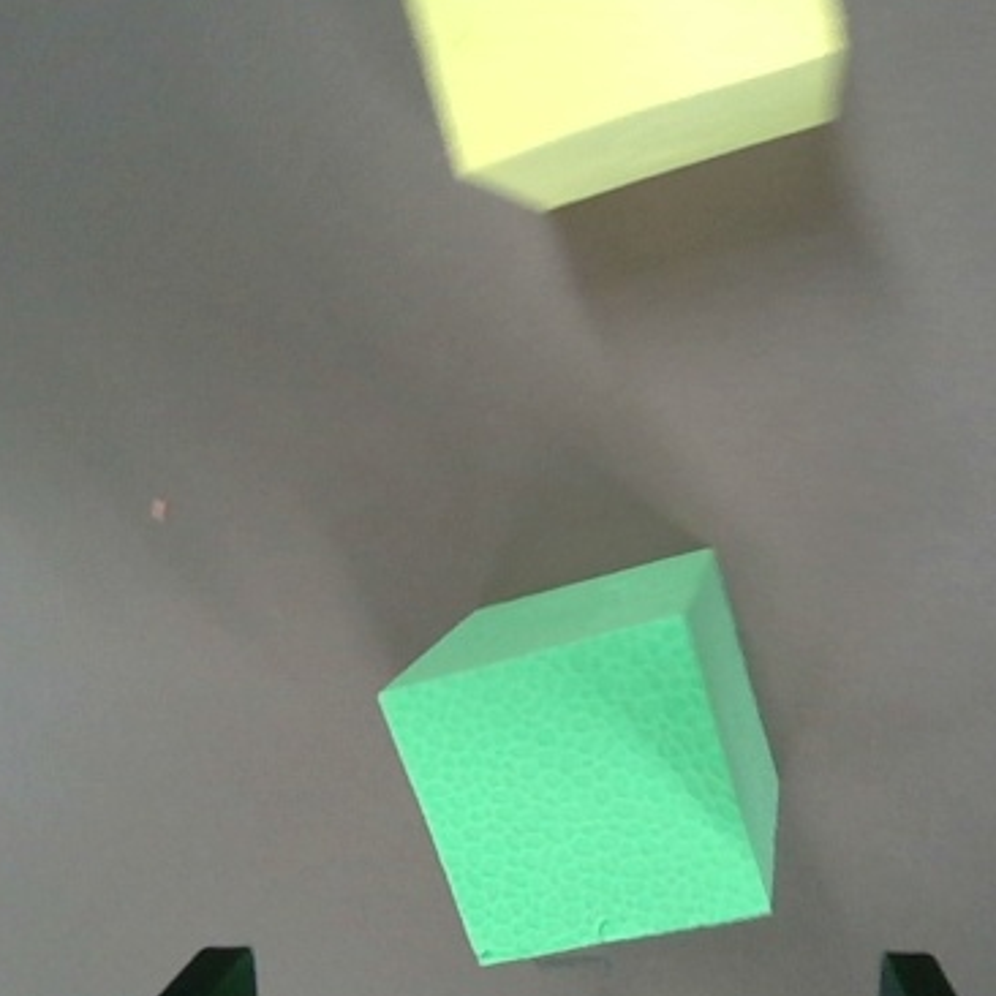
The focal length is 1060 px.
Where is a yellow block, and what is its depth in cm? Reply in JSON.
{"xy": [591, 72], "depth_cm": 16.4}
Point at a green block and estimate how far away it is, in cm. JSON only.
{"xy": [581, 736], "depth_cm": 18.8}
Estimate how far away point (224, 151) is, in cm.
23.6
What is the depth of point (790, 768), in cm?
25.5
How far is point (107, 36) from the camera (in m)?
0.234
